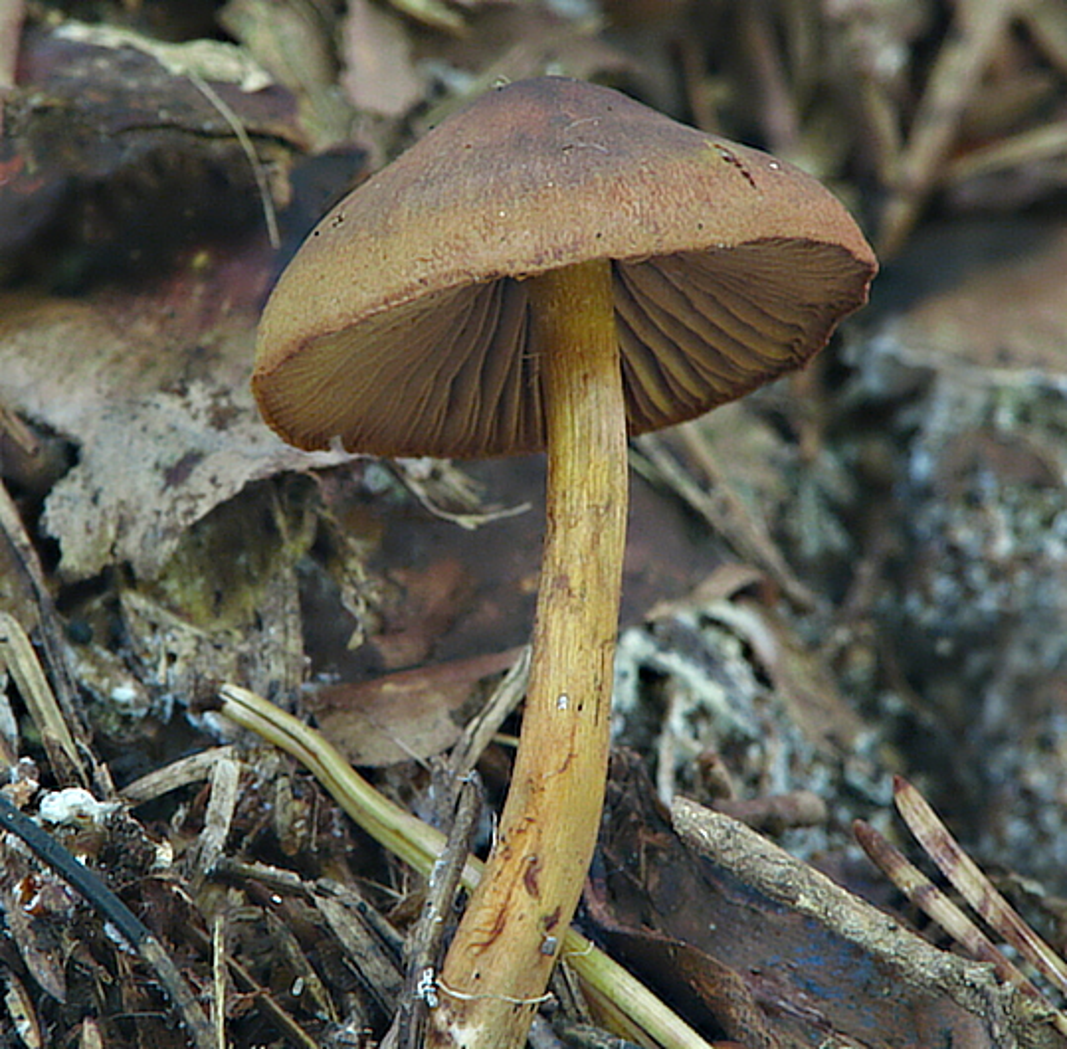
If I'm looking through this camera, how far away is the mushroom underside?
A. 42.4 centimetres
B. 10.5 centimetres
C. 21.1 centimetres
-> B
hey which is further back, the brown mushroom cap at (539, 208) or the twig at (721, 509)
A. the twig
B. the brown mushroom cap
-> A
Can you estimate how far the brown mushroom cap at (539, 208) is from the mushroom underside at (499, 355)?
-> 2.4 centimetres
